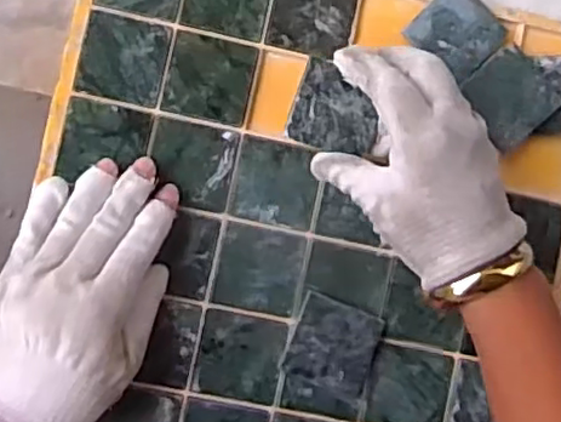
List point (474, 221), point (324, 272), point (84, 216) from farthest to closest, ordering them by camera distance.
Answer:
point (324, 272) > point (84, 216) > point (474, 221)

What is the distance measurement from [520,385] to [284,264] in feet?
0.472

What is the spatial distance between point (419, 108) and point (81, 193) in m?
0.193

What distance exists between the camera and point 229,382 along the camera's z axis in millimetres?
448

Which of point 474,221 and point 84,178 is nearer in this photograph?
point 474,221

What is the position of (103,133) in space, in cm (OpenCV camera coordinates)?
(-10.5, -4.6, 43.5)

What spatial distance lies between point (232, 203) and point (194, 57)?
3.53 inches

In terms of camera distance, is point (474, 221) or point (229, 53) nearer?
point (474, 221)

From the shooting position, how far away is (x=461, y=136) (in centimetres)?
36.9

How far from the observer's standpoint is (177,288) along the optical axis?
1.452ft

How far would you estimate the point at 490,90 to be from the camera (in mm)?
443

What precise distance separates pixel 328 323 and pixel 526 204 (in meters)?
0.140

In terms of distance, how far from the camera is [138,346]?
1.364ft

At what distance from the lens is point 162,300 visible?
44.2 centimetres

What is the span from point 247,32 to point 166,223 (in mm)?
124

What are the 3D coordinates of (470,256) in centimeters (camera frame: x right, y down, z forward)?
(9.1, 2.1, 36.9)

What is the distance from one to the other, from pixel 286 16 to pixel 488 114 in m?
0.134

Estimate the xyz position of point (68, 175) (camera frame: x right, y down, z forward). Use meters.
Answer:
(-0.124, -0.021, 0.431)

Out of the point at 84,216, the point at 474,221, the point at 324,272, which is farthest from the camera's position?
the point at 324,272

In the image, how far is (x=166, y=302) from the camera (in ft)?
1.452

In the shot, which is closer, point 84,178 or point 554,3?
point 84,178

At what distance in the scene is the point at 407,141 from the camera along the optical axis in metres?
0.370

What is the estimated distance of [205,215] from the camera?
1.452 feet
